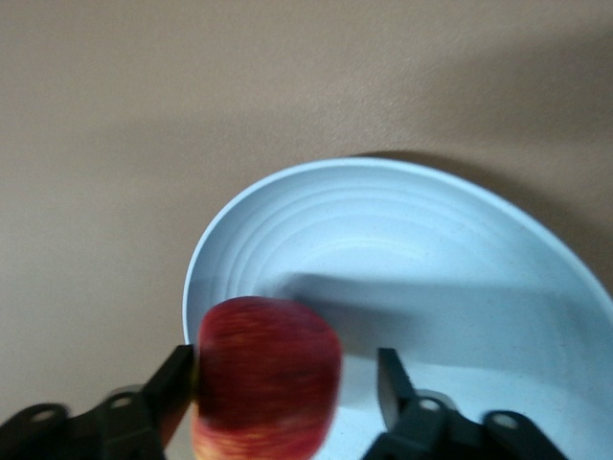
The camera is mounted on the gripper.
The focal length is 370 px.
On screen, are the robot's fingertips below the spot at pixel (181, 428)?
no
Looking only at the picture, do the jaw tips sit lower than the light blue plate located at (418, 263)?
yes
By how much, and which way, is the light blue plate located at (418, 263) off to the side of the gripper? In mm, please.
right by 56
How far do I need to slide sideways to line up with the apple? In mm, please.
left by 5
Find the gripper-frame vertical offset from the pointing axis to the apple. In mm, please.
up by 18
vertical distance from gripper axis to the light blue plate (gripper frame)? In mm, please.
up by 50
